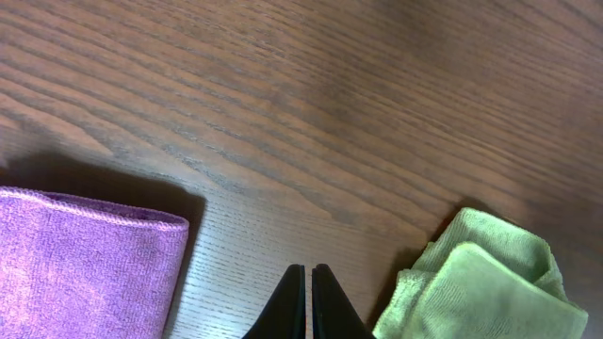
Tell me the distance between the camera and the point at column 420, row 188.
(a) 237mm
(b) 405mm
(a)
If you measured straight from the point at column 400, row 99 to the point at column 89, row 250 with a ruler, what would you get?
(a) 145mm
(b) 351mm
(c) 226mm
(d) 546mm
(c)
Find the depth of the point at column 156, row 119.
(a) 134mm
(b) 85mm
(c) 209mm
(c)
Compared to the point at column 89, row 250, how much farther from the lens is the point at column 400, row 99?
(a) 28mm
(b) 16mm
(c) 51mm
(c)
